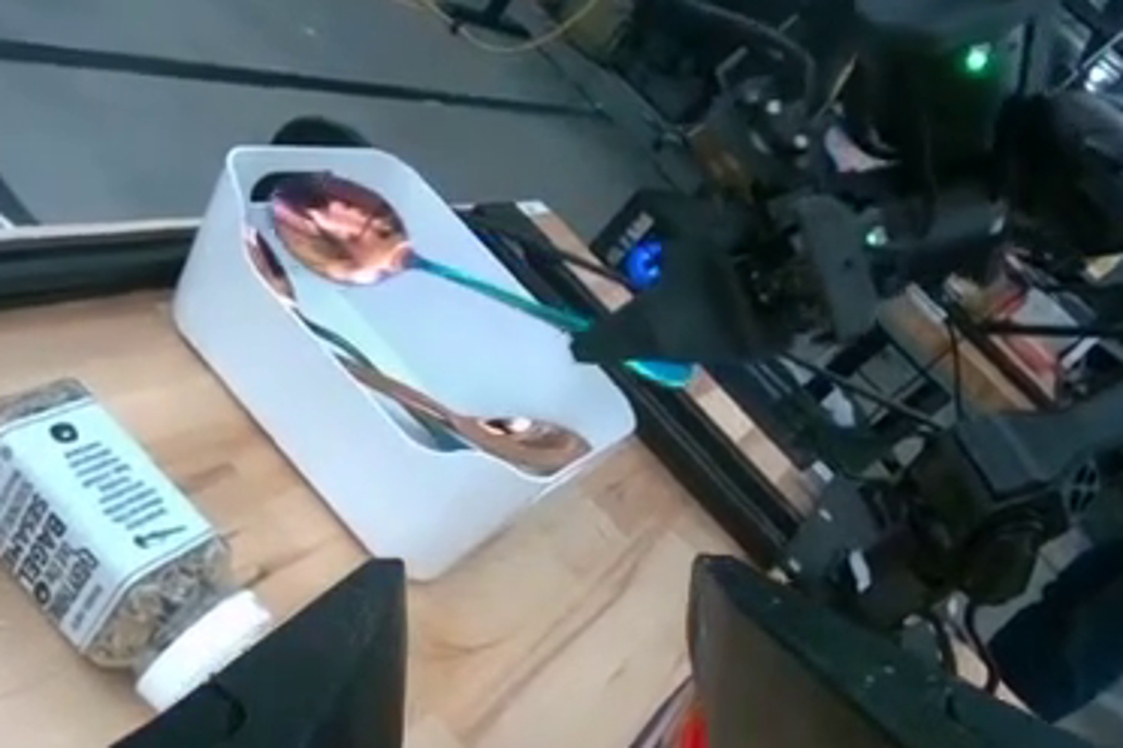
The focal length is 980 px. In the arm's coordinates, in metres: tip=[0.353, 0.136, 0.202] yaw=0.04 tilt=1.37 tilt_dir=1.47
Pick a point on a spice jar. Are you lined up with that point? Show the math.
Spice jar: at (98, 532)
Going straight down, the gripper lands: below the picture
Error right in the picture: about -0.037 m
Error up in the picture: about 0.143 m
Picture right, in the arm's axes = (cos(yaw), sin(yaw)) = (cos(0.04), sin(0.04)) = (0.999, 0.040)
Picture up, in the arm's axes = (-sin(yaw), cos(yaw)) = (-0.040, 0.999)
Move = error right * picture right + error up * picture up = -0.037 * (0.999, 0.040) + 0.143 * (-0.040, 0.999) = (-0.043, 0.141) m
New position = tip + move = (0.353, 0.136) + (-0.043, 0.141) = (0.310, 0.277) m
Distance to move = sqrt((-0.043)^2 + 0.141^2) = 0.147 m
Lined up (within 0.02 m)? 0.147 >= 0.02, so no
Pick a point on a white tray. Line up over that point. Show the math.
White tray: at (378, 453)
Going straight down, the gripper lands: below the picture
Error right in the picture: about 0.048 m
Error up in the picture: about 0.245 m
Picture right, in the arm's axes = (cos(yaw), sin(yaw)) = (cos(0.04), sin(0.04)) = (0.999, 0.040)
Picture up, in the arm's axes = (-sin(yaw), cos(yaw)) = (-0.040, 0.999)
Move = error right * picture right + error up * picture up = 0.048 * (0.999, 0.040) + 0.245 * (-0.040, 0.999) = (0.038, 0.247) m
New position = tip + move = (0.353, 0.136) + (0.038, 0.247) = (0.391, 0.383) m
Distance to move = sqrt(0.038^2 + 0.247^2) = 0.250 m
Lined up before moving (within 0.02 m)? 0.250 >= 0.02, so no
